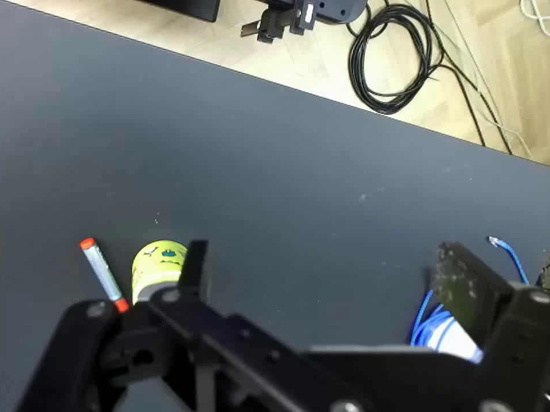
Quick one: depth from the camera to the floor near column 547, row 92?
Estimated at 172.5 cm.
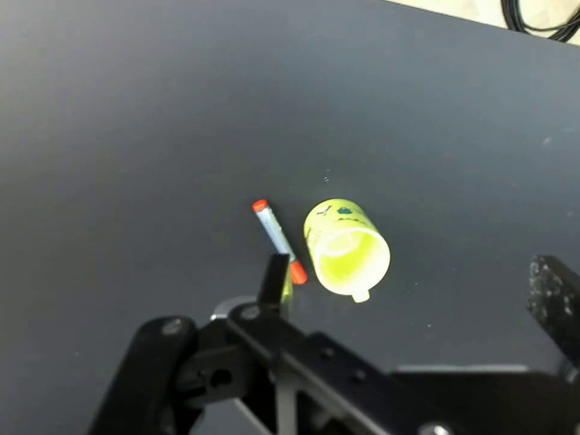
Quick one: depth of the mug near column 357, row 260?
Estimated at 55.6 cm.
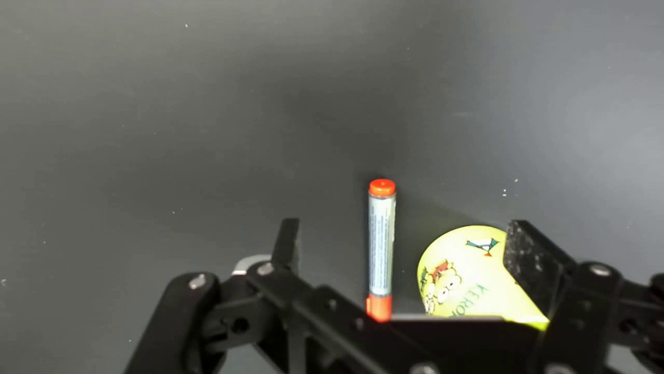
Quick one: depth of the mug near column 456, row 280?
Estimated at 24.3 cm.
